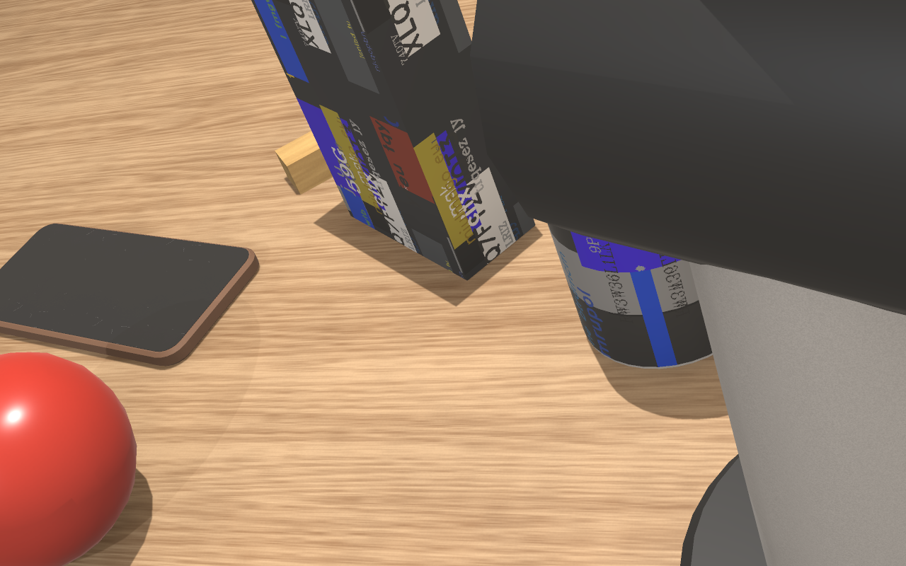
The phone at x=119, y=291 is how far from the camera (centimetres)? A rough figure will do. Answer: Approximately 59 cm
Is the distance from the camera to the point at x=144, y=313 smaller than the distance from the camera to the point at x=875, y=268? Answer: No
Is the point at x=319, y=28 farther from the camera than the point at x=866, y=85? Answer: Yes
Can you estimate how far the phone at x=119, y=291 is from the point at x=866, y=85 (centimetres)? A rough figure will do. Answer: Approximately 45 cm
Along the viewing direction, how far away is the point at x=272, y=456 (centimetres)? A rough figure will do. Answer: Approximately 49 cm
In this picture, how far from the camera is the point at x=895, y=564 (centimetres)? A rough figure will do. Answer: Approximately 28 cm
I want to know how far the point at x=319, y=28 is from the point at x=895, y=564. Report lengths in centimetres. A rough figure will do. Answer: Approximately 29 cm
